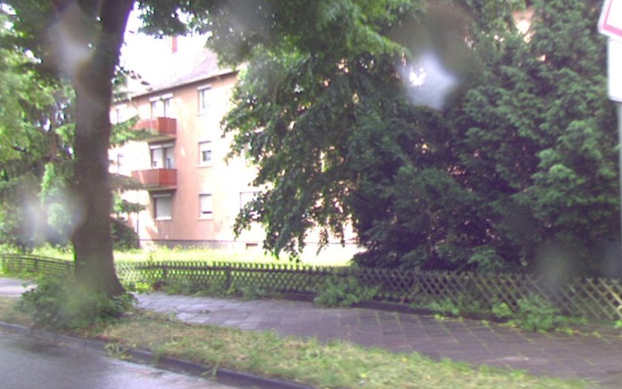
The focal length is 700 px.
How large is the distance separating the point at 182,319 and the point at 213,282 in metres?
3.76

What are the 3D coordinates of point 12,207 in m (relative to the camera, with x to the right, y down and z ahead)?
(-13.57, 0.63, 33.76)

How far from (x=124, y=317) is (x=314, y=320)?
2932 millimetres

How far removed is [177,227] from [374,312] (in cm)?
2956

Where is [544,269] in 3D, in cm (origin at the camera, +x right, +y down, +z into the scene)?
(366, 114, 1069)

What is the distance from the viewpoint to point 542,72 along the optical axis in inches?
468

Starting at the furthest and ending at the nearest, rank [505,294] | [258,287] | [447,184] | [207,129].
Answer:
[207,129] → [258,287] → [447,184] → [505,294]

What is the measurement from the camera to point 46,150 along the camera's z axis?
35.1 meters

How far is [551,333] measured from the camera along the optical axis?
913cm

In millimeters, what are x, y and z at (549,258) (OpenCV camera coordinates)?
(3968, 1019, 11280)

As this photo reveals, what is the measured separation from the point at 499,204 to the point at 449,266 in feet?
6.20

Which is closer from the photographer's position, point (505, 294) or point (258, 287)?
point (505, 294)

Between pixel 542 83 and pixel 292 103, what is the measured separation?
841 centimetres

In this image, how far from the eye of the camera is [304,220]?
16650mm

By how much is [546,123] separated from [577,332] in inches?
121

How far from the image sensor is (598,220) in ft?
31.1

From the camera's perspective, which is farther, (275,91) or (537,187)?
(275,91)

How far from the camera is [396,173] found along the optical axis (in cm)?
1395

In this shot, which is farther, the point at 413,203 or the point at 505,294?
the point at 413,203

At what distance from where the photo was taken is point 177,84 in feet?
133

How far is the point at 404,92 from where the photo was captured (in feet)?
60.2

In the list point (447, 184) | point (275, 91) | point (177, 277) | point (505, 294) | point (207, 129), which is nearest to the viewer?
point (505, 294)

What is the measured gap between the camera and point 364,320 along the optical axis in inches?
427
